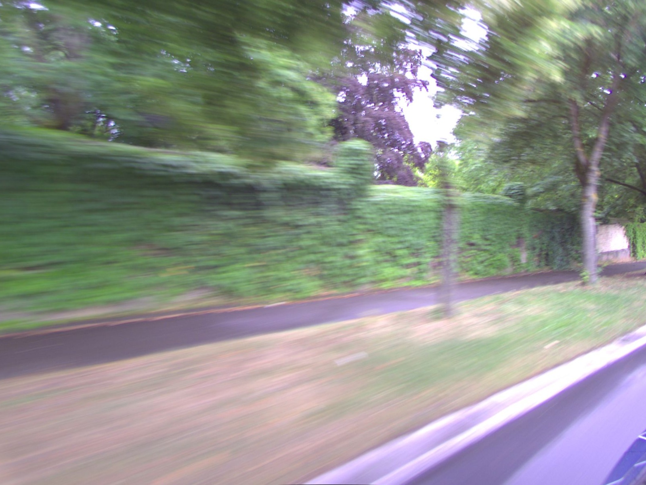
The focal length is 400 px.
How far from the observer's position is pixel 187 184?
6764 mm

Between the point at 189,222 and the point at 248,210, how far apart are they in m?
1.17

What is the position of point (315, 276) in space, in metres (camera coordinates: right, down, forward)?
(-0.16, 0.70, 8.67)

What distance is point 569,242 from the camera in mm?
18045

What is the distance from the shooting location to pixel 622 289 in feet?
33.5

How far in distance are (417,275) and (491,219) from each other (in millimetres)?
4034

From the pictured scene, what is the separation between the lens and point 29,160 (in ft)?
17.4

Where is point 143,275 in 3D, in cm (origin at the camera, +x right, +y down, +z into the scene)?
(-283, 50, 639)

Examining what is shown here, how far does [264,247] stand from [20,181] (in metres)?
3.70

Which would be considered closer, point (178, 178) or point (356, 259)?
point (178, 178)

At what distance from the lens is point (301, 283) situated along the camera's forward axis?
26.8 ft

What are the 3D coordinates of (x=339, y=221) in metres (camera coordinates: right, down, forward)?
(0.38, -0.45, 9.05)

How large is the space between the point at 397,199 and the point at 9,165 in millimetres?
7719

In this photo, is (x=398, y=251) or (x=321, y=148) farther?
(x=398, y=251)

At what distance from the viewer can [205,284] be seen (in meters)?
7.06

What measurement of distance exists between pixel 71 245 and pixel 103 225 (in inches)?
19.9

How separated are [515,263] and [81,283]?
1411 cm

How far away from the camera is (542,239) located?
640 inches

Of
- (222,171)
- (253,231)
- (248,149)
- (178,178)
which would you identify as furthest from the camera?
(253,231)

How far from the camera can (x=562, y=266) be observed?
17131 mm

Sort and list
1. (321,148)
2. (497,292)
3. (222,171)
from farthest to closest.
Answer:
1. (497,292)
2. (222,171)
3. (321,148)

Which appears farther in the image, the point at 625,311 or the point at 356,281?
the point at 356,281

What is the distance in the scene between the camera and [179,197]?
6693 millimetres
